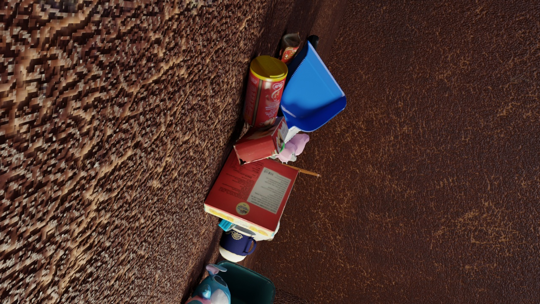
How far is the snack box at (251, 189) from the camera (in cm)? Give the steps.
Edge pixels: (218, 174), (285, 206)
Actual size ~ 14.5 cm
Size in the image = sqrt((285 - 218)**2 + (206 - 174)**2) = 74 px
Focal length ~ 390 px
Depth = focal length * actual size / size in the image = 390 * 14.5 / 74 = 76.4 cm
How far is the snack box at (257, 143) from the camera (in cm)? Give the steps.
Edge pixels: (234, 150), (288, 128)
Actual size ~ 11.9 cm
Size in the image = sqrt((288 - 234)**2 + (150 - 128)**2) = 58 px
Depth = focal length * actual size / size in the image = 390 * 11.9 / 58 = 80.0 cm
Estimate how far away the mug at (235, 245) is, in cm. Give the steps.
Edge pixels: (220, 239), (254, 250)
Actual size ~ 9.9 cm
Size in the image = sqrt((254 - 220)**2 + (250 - 239)**2) = 36 px
Depth = focal length * actual size / size in the image = 390 * 9.9 / 36 = 107.2 cm
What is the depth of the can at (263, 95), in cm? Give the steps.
Edge pixels: (270, 56), (253, 126)
Actual size ~ 13.3 cm
Size in the image = sqrt((270 - 253)**2 + (126 - 56)**2) = 72 px
Depth = focal length * actual size / size in the image = 390 * 13.3 / 72 = 72.0 cm
